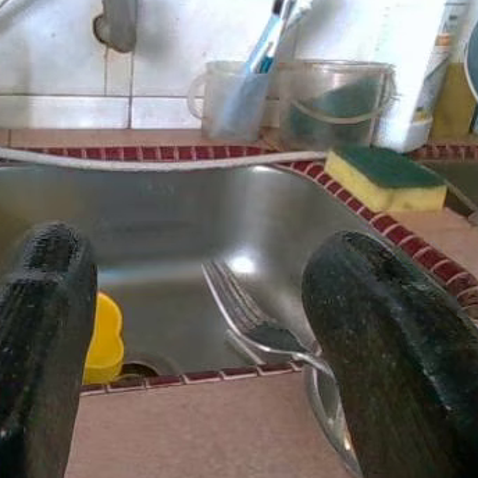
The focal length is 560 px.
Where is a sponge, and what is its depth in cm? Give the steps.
Pixel: (386, 179)
Endpoints: (324, 170), (446, 190)
Size in the image = √((446 - 324)² + (190 - 170)²) = 124 px
Physical size ≈ 11.1 cm
Distance from the camera = focal length × physical size / size in the image = 560 × 11.1 / 124 = 50.1 cm
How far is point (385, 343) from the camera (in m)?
0.07
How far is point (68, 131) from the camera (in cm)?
61.9
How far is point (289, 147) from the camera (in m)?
0.60
